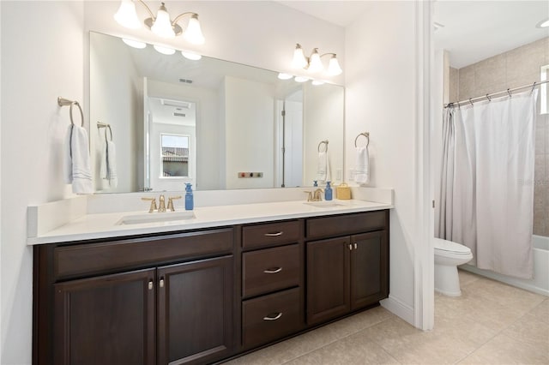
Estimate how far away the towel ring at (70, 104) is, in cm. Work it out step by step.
Endpoints: (57, 98), (84, 122)
Real size ~ 18.3 cm
Apparent size = sqrt((84 - 57)**2 + (122 - 98)**2) = 36 px
Focal length ~ 240 px
Depth = focal length * real size / apparent size = 240 * 18.3 / 36 = 122.0 cm
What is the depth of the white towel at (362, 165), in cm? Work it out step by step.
Endpoints: (362, 146), (361, 184)
Real size ~ 33.3 cm
Apparent size = sqrt((362 - 361)**2 + (184 - 146)**2) = 38 px
Depth = focal length * real size / apparent size = 240 * 33.3 / 38 = 210.3 cm
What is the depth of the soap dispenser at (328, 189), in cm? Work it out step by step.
Endpoints: (328, 181), (328, 200)
Real size ~ 18.1 cm
Apparent size = 200 - 181 = 19 px
Depth = focal length * real size / apparent size = 240 * 18.1 / 19 = 228.6 cm
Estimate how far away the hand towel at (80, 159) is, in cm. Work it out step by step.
Endpoints: (73, 124), (82, 194)
Real size ~ 35.4 cm
Apparent size = sqrt((82 - 73)**2 + (194 - 124)**2) = 71 px
Depth = focal length * real size / apparent size = 240 * 35.4 / 71 = 119.7 cm
